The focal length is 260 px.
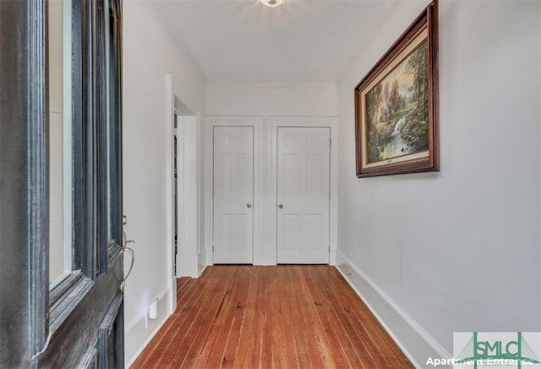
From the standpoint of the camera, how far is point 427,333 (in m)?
1.59

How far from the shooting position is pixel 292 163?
3703 millimetres

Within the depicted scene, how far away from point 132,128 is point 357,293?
258cm

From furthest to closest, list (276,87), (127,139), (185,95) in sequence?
(276,87)
(185,95)
(127,139)

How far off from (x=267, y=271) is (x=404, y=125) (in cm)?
246

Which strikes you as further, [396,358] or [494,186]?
[396,358]

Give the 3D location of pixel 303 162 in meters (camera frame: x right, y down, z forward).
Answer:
(0.46, -0.31, 3.71)

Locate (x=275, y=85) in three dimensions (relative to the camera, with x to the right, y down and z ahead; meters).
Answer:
(0.06, -1.37, 3.63)

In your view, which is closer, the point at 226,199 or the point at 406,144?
the point at 406,144

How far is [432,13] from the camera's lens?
1.48 meters

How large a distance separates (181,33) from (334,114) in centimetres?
219

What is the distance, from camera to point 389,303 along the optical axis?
2.06 m

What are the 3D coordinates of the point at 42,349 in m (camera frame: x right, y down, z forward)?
(-0.39, 0.28, 0.45)

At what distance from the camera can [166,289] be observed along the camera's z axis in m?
2.27

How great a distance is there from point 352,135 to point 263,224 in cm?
168

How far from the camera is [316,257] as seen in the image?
147 inches

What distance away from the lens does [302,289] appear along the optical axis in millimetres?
2871

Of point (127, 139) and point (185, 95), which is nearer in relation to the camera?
point (127, 139)

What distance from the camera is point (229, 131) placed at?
12.1 ft

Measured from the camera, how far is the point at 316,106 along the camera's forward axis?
3.68 meters

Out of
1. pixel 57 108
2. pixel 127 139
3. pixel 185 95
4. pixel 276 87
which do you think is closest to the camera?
pixel 57 108

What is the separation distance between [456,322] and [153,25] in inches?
109

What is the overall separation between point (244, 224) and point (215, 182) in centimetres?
72
